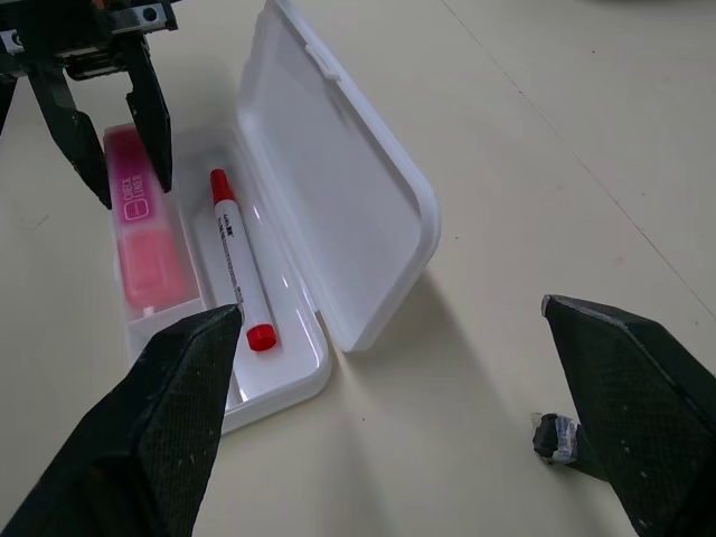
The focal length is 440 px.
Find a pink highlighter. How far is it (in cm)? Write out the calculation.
Location: (152, 279)
Edges: (115, 224), (167, 212)
Apparent size = sqrt((167 - 115)^2 + (224 - 212)^2) = 53 px
Actual size ≈ 2.5 cm
Depth = focal length * actual size / apparent size = 440 * 2.5 / 53 = 20.8 cm
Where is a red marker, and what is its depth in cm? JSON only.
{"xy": [239, 260], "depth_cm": 22.8}
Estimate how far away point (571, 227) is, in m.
0.259
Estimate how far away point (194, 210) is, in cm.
25.5
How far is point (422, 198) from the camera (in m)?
0.141
